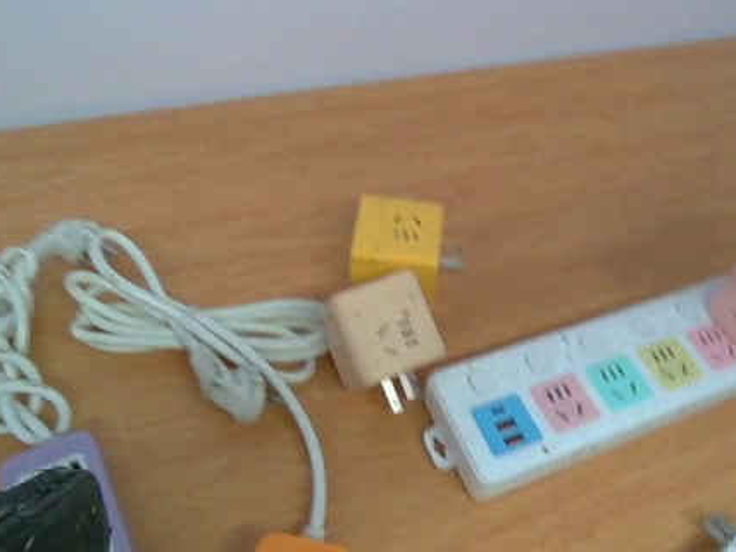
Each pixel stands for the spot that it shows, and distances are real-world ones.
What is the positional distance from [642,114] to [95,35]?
0.508 metres

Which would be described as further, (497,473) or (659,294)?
(659,294)

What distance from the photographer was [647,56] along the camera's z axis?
0.733m

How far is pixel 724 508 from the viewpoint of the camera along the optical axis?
40.0cm

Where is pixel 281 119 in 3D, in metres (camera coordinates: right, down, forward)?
(-0.077, -0.142, 0.620)

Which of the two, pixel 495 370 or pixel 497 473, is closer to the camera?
pixel 497 473

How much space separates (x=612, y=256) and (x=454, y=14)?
0.285 meters

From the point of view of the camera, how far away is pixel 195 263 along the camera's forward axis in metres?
0.506

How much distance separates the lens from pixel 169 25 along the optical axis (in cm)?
57.0

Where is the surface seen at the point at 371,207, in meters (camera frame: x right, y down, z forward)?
(0.003, -0.047, 0.469)

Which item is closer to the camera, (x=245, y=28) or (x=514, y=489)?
(x=514, y=489)

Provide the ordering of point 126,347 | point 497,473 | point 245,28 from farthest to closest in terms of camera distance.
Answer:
1. point 245,28
2. point 126,347
3. point 497,473

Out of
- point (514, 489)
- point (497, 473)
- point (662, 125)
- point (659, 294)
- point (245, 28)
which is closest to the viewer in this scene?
point (497, 473)

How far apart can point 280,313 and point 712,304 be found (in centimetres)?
29.7

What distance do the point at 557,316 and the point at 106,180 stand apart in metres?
0.372

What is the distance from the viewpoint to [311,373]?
1.449 feet

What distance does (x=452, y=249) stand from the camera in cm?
52.6

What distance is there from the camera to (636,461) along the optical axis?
417mm

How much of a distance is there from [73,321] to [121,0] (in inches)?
10.46

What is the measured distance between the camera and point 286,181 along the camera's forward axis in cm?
56.7

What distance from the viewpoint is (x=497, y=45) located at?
27.09 inches

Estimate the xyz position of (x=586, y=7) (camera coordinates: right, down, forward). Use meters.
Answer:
(0.229, -0.280, 0.686)

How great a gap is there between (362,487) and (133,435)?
0.465ft
